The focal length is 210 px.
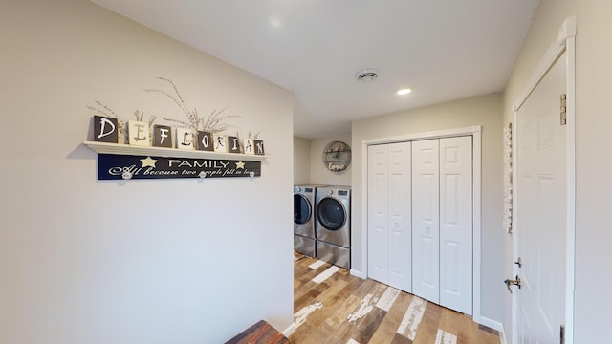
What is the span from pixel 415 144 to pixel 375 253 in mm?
1525

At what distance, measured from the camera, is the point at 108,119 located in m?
0.98

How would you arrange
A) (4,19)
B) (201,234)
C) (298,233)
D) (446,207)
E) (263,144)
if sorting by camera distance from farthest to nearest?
1. (298,233)
2. (446,207)
3. (263,144)
4. (201,234)
5. (4,19)

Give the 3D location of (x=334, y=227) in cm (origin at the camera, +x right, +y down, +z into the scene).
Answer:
(44, 88, 327)

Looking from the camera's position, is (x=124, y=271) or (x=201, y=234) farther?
(x=201, y=234)

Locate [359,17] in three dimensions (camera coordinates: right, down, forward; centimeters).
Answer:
(27, -79, 106)

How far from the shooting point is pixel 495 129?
6.51 ft

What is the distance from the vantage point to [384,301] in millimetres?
2406

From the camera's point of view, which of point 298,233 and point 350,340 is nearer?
point 350,340

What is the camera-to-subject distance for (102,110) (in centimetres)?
100

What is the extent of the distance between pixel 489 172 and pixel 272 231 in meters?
2.14

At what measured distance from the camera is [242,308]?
1.54 meters

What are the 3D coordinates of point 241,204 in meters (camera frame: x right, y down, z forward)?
(-0.48, 0.24, 1.54)

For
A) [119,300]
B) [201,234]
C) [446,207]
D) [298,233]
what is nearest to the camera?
[119,300]

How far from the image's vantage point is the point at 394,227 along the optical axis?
2664mm

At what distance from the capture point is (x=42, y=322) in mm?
868

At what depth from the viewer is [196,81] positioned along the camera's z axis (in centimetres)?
133

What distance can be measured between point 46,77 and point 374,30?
1536 millimetres

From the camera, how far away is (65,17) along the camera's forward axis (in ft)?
2.99

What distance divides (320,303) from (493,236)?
189cm

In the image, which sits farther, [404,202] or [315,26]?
[404,202]

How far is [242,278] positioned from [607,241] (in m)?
1.71

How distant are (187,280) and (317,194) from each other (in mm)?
2393
